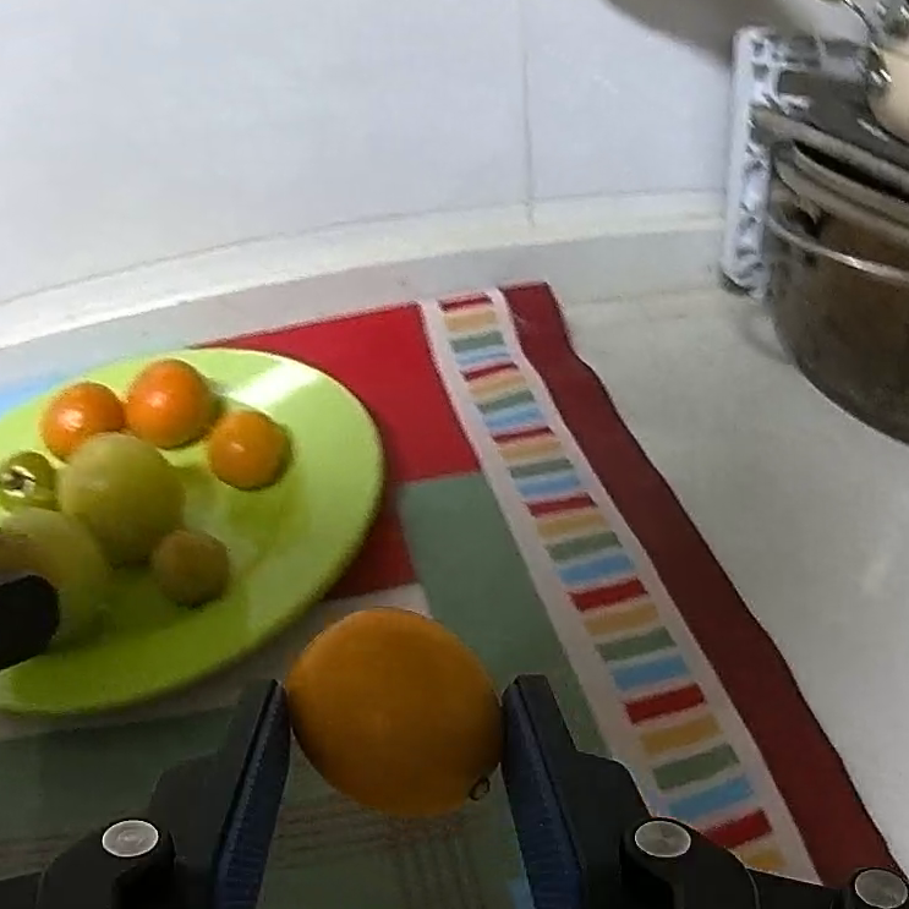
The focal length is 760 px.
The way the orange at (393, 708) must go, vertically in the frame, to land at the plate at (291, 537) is up.
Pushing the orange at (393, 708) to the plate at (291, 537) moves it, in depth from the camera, farther
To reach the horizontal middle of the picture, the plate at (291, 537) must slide right.
